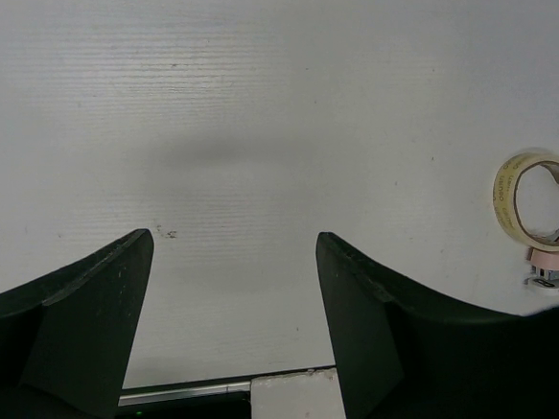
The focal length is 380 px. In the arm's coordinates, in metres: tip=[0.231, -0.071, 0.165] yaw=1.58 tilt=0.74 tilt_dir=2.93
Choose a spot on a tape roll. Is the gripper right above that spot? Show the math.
Tape roll: pixel (508, 174)
Going straight down, the gripper lands at: (204, 184)
Gap right in the picture: about 0.268 m
Gap up in the picture: about 0.005 m
Picture right, in the arm's axes = (cos(yaw), sin(yaw)) = (cos(1.58), sin(1.58)) = (-0.009, 1.000)
Picture up, in the arm's axes = (-sin(yaw), cos(yaw)) = (-1.000, -0.009)
Move = gap right * picture right + gap up * picture up = 0.268 * (-0.009, 1.000) + 0.005 * (-1.000, -0.009) = (-0.007, 0.268) m
Goal = tip + move = (0.231, -0.071) + (-0.007, 0.268) = (0.224, 0.197) m
Length of the move = sqrt((-0.007)^2 + 0.268^2) = 0.268 m
Lined up (within 0.02 m)? 0.268 >= 0.02, so no
